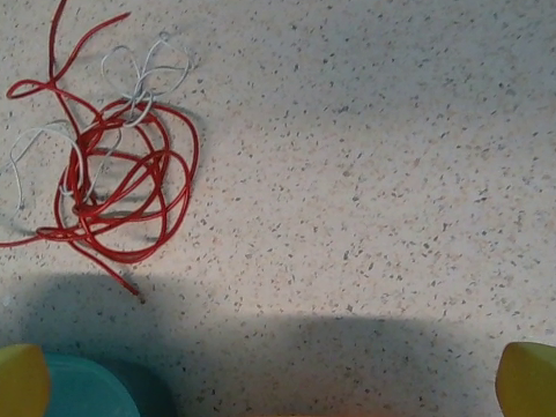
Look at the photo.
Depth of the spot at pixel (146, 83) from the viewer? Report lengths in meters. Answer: about 0.341 m
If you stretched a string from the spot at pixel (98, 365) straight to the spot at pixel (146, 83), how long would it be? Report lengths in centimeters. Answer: about 20.7 cm
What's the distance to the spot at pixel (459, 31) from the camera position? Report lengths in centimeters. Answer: about 29.3 cm
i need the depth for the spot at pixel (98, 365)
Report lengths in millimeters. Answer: about 234 mm
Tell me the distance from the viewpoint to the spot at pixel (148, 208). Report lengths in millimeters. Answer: about 319 mm
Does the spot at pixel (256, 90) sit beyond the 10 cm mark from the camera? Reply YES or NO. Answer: YES
